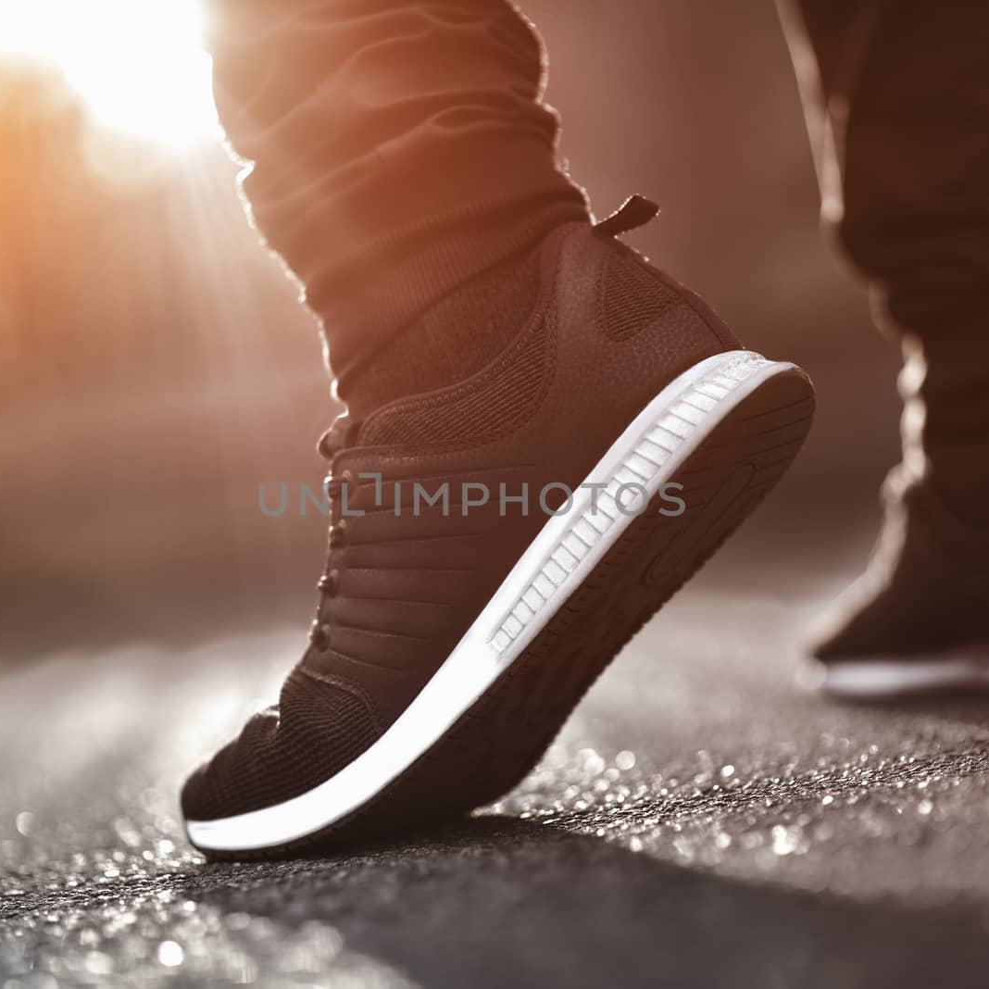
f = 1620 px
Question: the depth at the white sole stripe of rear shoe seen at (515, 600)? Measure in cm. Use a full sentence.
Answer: The white sole stripe of rear shoe seen at (515, 600) sits 58.3 centimetres from the camera.

